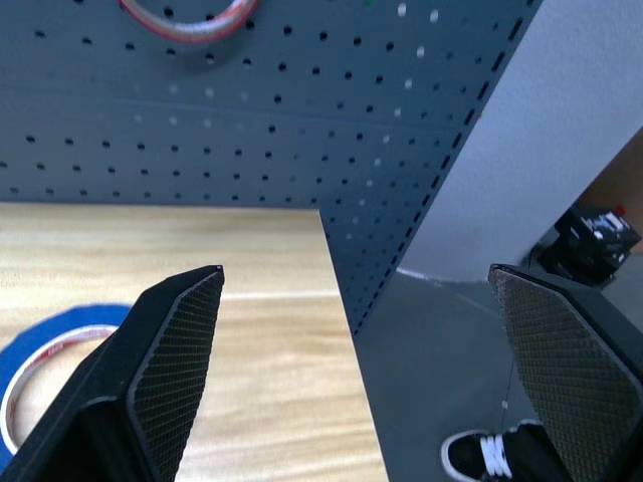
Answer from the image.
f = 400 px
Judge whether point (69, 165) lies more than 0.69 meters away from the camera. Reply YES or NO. NO
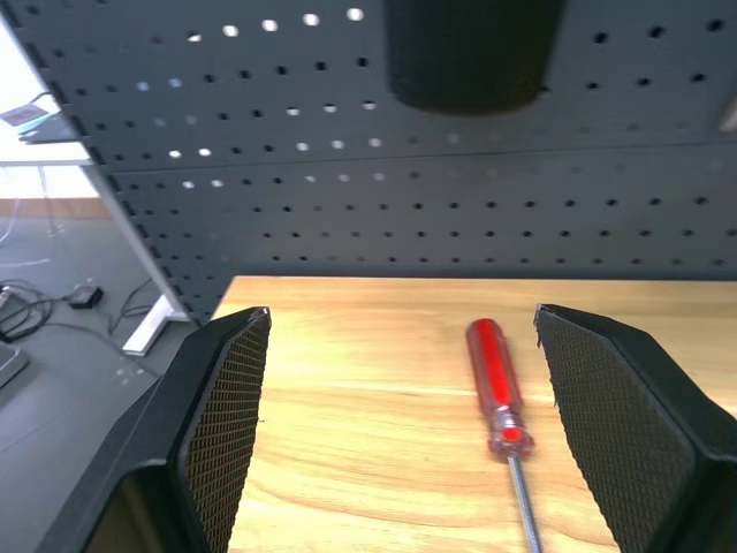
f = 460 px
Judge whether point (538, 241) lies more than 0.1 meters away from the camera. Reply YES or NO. YES
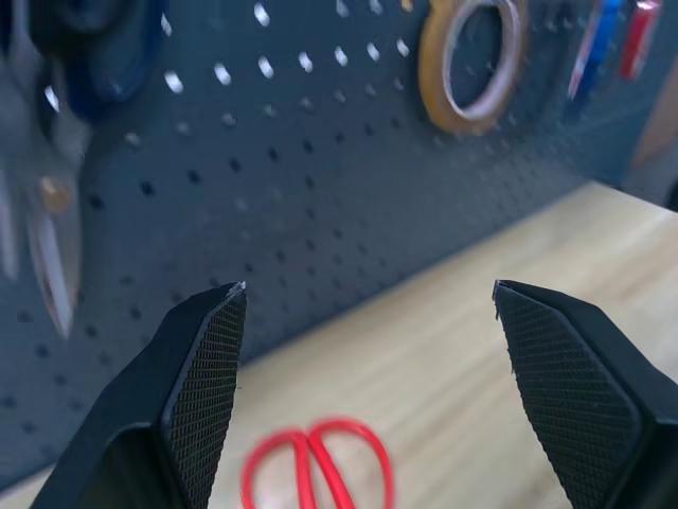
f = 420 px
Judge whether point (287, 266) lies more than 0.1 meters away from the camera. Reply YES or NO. YES
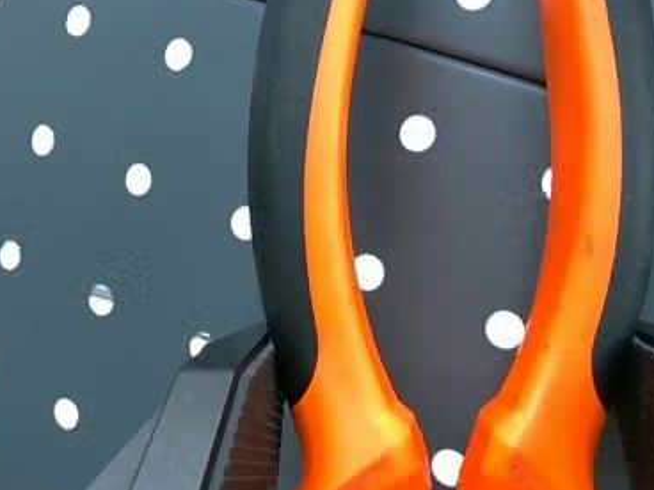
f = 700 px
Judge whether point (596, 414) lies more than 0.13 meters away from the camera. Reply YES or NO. NO
